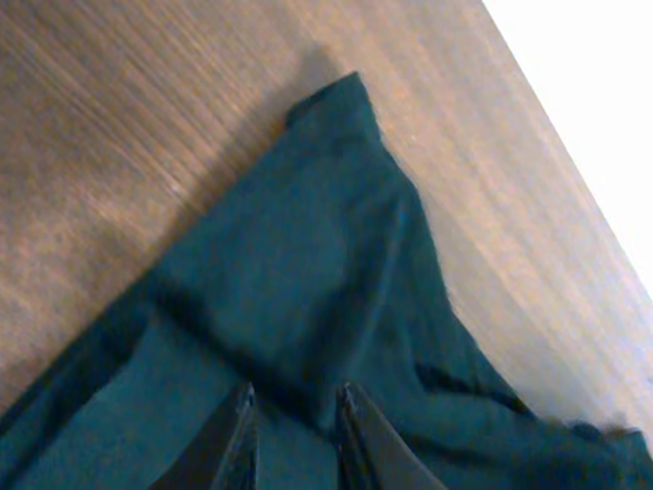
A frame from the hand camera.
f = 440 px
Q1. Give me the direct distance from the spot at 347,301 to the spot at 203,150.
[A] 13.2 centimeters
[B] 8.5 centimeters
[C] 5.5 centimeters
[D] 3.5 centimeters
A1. B

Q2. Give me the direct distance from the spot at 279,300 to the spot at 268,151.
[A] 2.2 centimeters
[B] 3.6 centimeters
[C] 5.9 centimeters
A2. C

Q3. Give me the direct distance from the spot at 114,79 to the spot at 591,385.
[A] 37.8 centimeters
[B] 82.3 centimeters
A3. A

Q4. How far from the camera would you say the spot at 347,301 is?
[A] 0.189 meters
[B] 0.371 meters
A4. A

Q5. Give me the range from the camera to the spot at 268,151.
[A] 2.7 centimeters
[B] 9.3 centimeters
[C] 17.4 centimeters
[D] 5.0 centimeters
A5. C

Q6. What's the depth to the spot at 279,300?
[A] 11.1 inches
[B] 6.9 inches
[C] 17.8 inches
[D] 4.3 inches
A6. B

